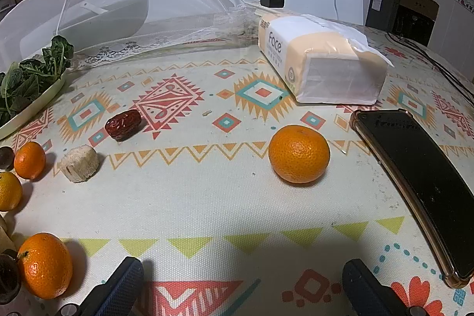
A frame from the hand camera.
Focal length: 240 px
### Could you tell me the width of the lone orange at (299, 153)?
3.5 cm.

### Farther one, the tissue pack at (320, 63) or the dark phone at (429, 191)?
The tissue pack.

